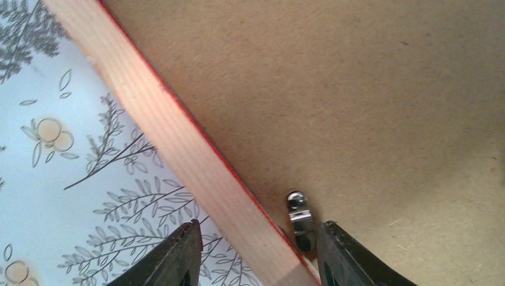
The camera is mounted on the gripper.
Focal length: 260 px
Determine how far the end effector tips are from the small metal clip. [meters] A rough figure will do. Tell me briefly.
About 0.02 meters.

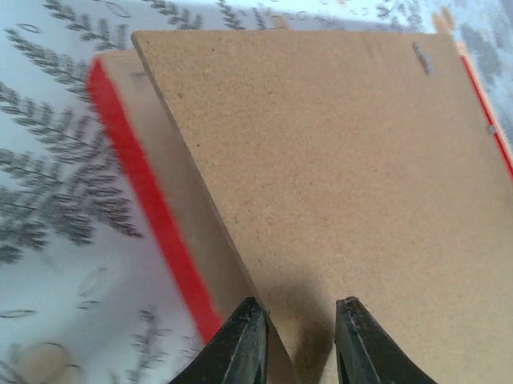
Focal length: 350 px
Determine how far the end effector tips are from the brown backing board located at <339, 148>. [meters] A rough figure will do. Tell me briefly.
About 0.07 meters.

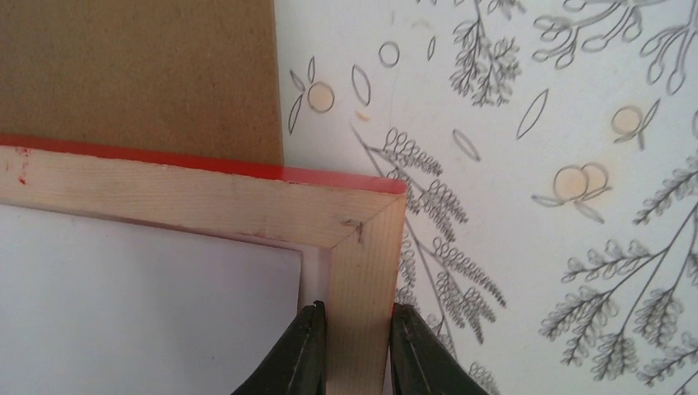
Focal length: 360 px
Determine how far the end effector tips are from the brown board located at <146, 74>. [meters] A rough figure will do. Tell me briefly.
About 0.10 meters.

